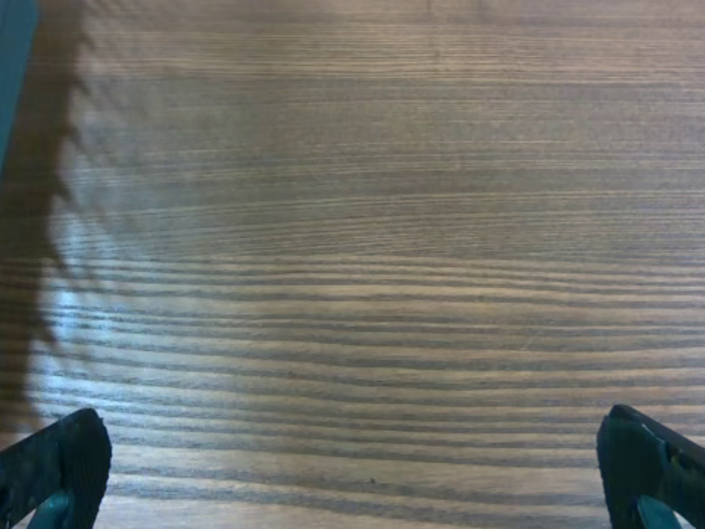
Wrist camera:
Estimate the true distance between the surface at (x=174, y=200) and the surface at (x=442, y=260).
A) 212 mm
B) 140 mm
B)
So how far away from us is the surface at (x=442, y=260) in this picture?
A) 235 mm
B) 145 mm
A)
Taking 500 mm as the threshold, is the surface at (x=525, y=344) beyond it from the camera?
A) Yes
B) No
B)
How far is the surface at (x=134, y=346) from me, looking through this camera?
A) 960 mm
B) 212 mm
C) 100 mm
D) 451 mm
B)
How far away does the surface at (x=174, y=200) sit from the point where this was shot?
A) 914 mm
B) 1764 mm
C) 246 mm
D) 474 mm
C)
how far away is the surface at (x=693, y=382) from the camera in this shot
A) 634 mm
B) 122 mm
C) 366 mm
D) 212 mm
D)
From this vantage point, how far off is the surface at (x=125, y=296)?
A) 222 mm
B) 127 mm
A)
